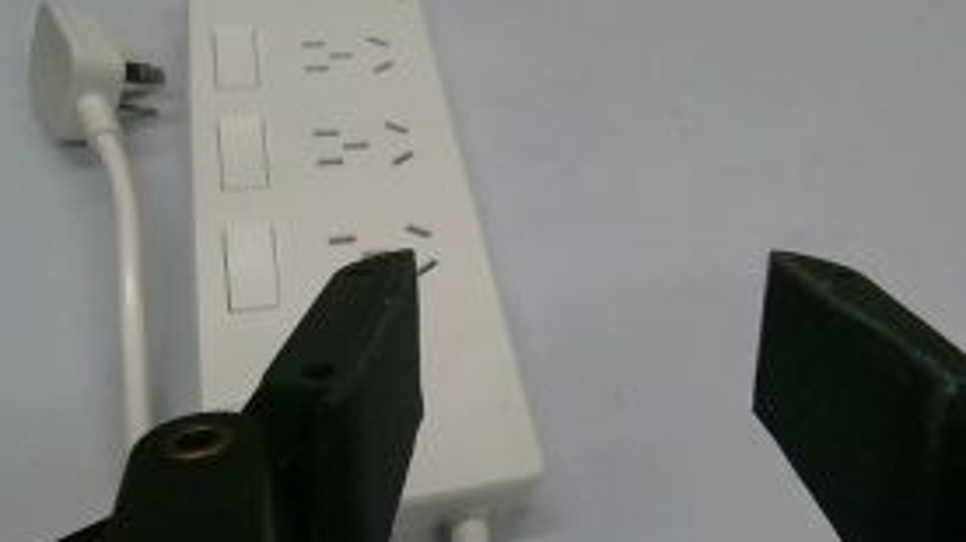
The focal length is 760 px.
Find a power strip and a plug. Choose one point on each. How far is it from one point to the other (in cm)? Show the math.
Power strip: at (330, 173), depth ≈ 24.1 cm
Plug: at (82, 75), depth ≈ 23.6 cm
Offset in the image plane ≈ 8.3 cm
Depth offset = 24.1 - 23.6 = 0.5 cm
Total distance = √(offset in the image plane² + depth offset²) = √(8.3² + 0.5²) = 8.3 cm
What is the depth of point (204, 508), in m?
0.063
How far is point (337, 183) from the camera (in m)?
0.239
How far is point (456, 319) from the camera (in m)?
0.221
